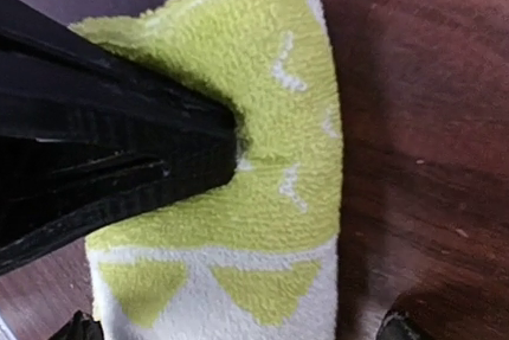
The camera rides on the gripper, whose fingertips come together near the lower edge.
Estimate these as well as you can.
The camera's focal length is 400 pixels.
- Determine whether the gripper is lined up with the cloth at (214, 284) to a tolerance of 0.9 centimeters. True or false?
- false
